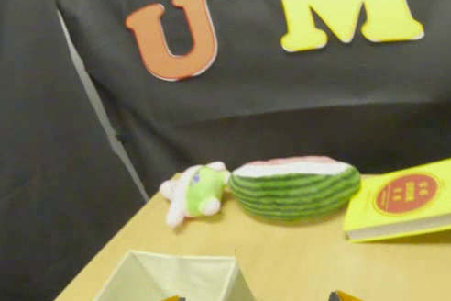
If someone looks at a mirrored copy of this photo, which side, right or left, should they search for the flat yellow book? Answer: left
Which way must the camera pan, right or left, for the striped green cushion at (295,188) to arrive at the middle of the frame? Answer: right
